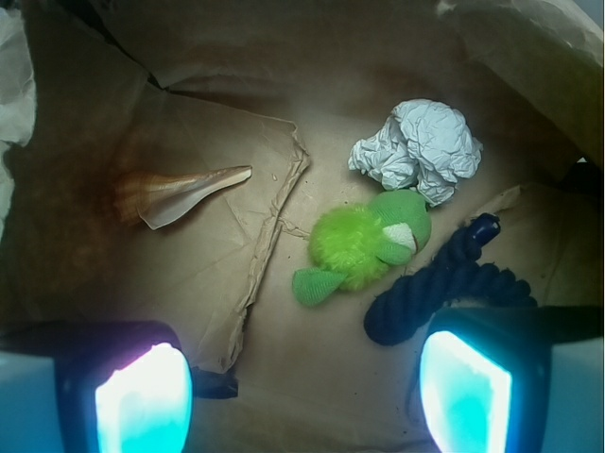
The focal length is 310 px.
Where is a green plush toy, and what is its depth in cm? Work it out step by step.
Position in the image: (357, 240)
Edge pixels: (345, 207), (372, 282)
Size in the image = √((372 - 345)² + (282 - 207)²) = 80 px
Actual size ≈ 4.1 cm
Depth = focal length · actual size / size in the image = 310 · 4.1 / 80 = 15.9 cm
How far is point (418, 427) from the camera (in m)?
0.183
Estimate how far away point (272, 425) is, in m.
0.189
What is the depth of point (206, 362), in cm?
19.0
